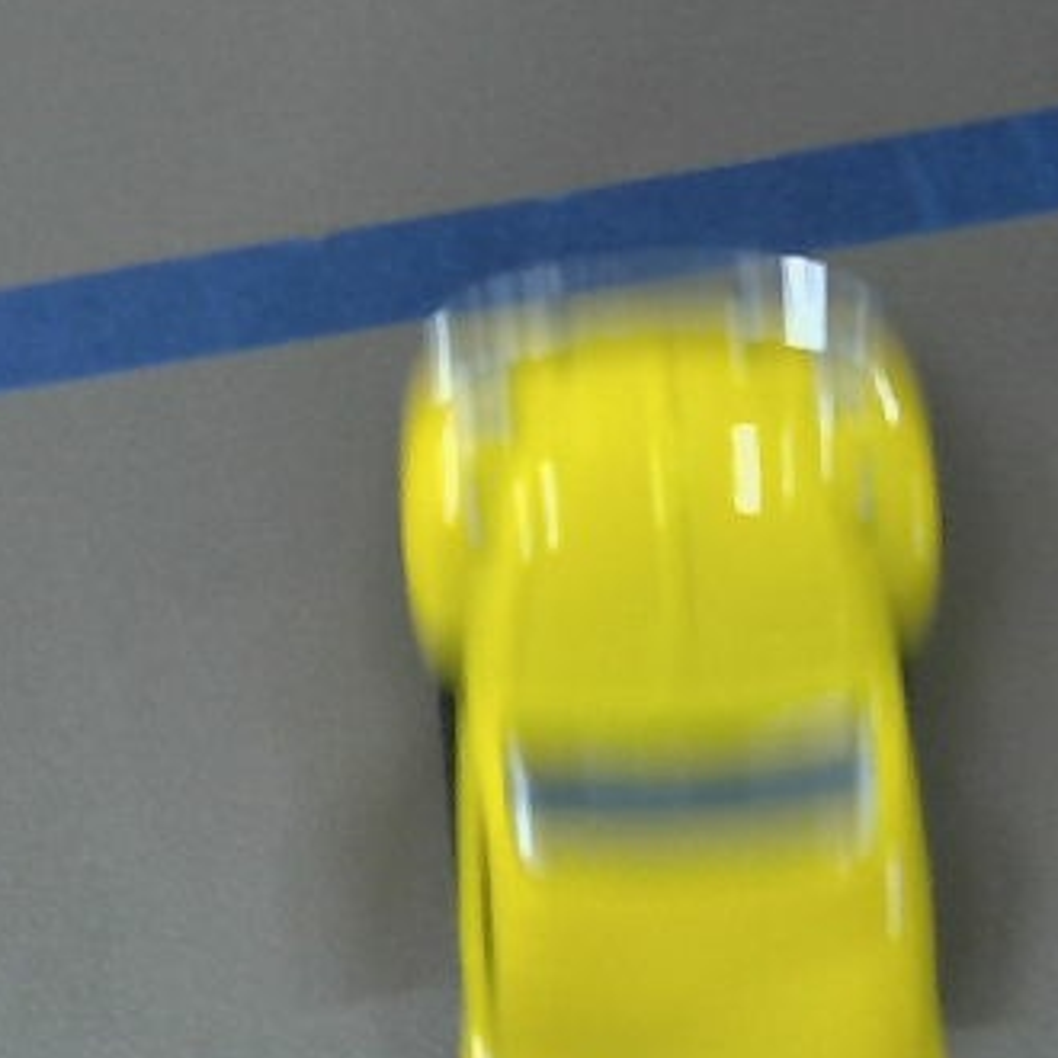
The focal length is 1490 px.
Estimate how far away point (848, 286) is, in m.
0.150
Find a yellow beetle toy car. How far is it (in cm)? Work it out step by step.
Pixel: (671, 482)
Edge pixels: (454, 705), (902, 696)
Span in pixels = sqrt((902 - 454)**2 + (705 - 696)**2) = 448 px
True span ~ 3.8 cm
Depth = focal length * true span / span in pixels = 1490 * 3.8 / 448 = 12.6 cm
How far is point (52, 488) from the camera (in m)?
0.151
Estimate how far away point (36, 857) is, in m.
0.157
